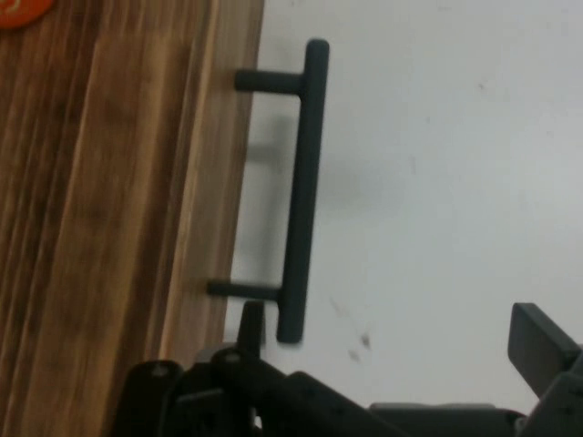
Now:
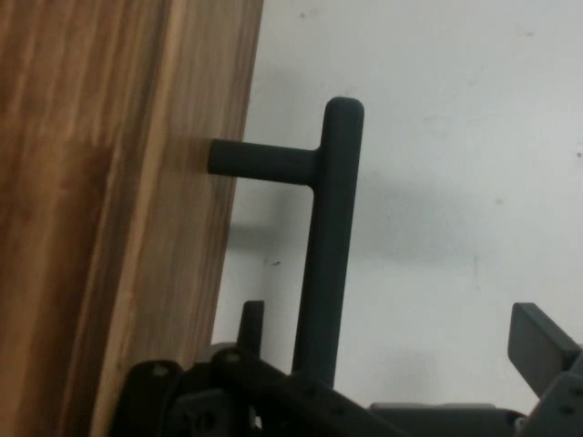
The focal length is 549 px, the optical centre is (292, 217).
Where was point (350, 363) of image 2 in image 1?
[336, 233]
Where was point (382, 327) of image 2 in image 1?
[358, 208]
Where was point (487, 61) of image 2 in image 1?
[427, 27]
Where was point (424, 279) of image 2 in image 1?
[386, 175]
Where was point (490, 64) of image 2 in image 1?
[429, 29]
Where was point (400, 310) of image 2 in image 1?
[370, 197]
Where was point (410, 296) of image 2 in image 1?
[377, 187]
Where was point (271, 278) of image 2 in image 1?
[280, 180]
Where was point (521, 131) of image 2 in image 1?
[452, 73]
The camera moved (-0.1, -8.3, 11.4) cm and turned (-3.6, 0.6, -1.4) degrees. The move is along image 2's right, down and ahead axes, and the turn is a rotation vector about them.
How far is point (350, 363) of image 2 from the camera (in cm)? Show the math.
Match in image 1: (336, 233)
Lens distortion: small
Without the rotation = (336, 233) rotated by (3.6, -0.6, 1.4) degrees = (330, 199)
Disparity in y = 199 - 363 = -164 px
Pixels from centre = 199 - 217 = -18 px
Depth = (focal length * move down - pixels from centre * move ahead) / disparity = (549 * (-8.3) - (-18) * 11.4) / (-164) = (-4556.7 - (-205.2)) / (-164) = -4351.5 / (-164) = 26.5 cm
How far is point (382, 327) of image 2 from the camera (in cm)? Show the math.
Match in image 1: (358, 208)
Lens distortion: small
Without the rotation = (358, 208) rotated by (3.6, -0.6, 1.4) degrees = (353, 175)
Disparity in y = 175 - 327 = -152 px
Pixels from centre = 175 - 217 = -42 px
Depth = (focal length * move down - pixels from centre * move ahead) / disparity = (549 * (-8.3) - (-42) * 11.4) / (-152) = (-4556.7 - (-478.8)) / (-152) = -4077.9 / (-152) = 26.8 cm
